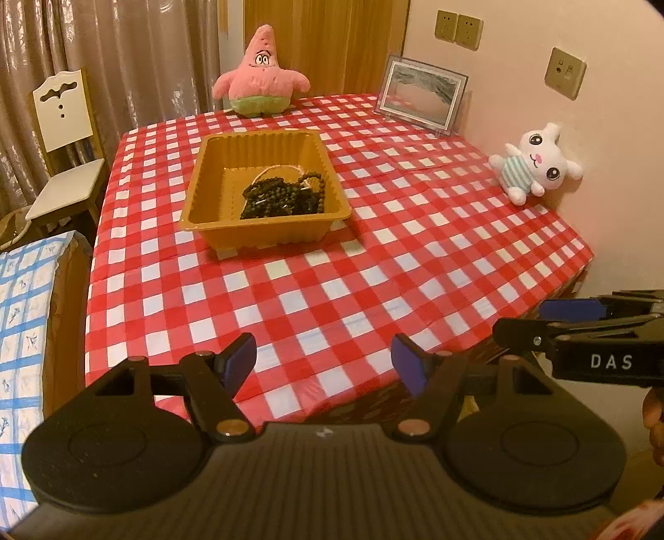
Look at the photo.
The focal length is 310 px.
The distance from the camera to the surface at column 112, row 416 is 2.1 in.
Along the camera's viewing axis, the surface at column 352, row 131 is 27.4 in out.
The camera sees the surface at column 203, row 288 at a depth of 14.4 in.
